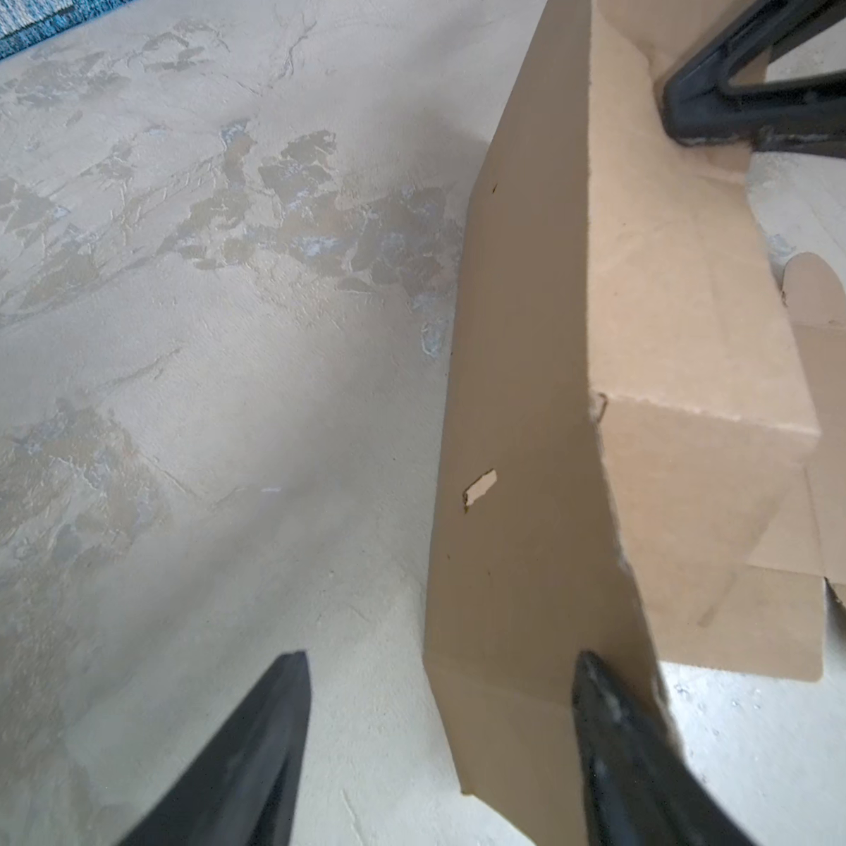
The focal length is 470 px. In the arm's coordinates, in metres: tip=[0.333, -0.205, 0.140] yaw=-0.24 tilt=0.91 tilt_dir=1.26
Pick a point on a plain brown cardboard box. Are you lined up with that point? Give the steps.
Plain brown cardboard box: pixel (634, 433)
Spot straight below the gripper: (415, 660)
Gap right in the picture ≈ 0.041 m
Gap up in the picture ≈ 0.044 m
Picture right, in the arm's axes = (cos(yaw), sin(yaw)) = (cos(-0.24), sin(-0.24)) = (0.971, -0.238)
Picture up, in the arm's axes = (-sin(yaw), cos(yaw)) = (0.238, 0.971)
Move = gap right · picture right + gap up · picture up = 0.041 · (0.971, -0.238) + 0.044 · (0.238, 0.971) = (0.050, 0.033) m
Target = tip + move = (0.333, -0.205) + (0.050, 0.033) = (0.383, -0.172) m
Length of the move = √(0.050² + 0.033²) = 0.060 m
Lined up (within 0.02 m)? 0.060 ≥ 0.02, so no
